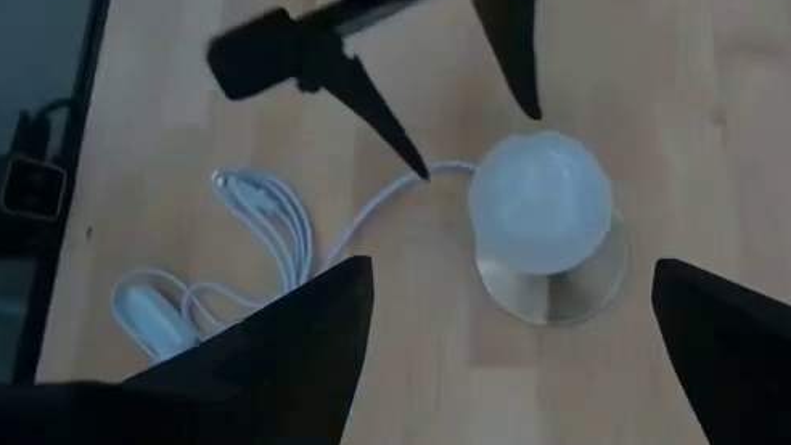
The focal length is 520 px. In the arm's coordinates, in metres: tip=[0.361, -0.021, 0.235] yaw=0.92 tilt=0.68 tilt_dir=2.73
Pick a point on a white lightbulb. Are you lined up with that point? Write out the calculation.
White lightbulb: pixel (540, 200)
Spot straight below the gripper: (547, 326)
Error right in the image ≈ 0.004 m
Error up in the image ≈ 0.043 m
Image right, in the arm's axes = (cos(yaw), sin(yaw)) = (cos(0.92), sin(0.92)) = (0.606, 0.796)
Image up, in the arm's axes = (-sin(yaw), cos(yaw)) = (-0.796, 0.606)
Move = error right · image right + error up · image up = 0.004 · (0.606, 0.796) + 0.043 · (-0.796, 0.606) = (-0.032, 0.029) m
New position = tip + move = (0.361, -0.021) + (-0.032, 0.029) = (0.329, 0.008) m
Distance to move = √((-0.032)² + 0.029²) = 0.043 m
Lined up (within 0.02 m)? 0.043 ≥ 0.02, so no
